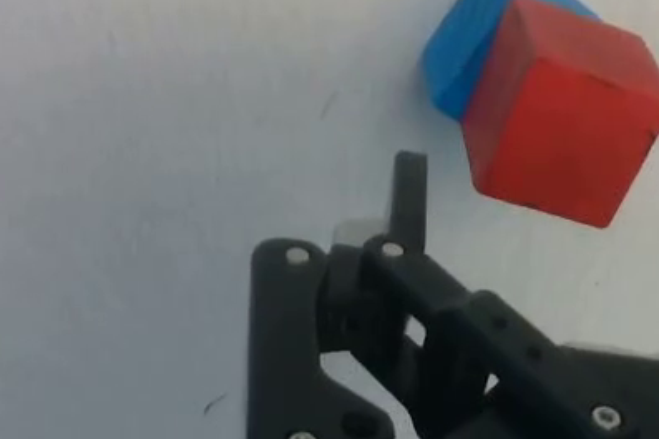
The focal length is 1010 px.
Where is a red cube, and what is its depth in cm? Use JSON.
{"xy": [571, 102], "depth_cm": 30.2}
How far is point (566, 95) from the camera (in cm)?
30.1
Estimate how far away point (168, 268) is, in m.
0.45
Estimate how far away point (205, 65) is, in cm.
38.9
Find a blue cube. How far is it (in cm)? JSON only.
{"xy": [457, 50], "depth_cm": 35.7}
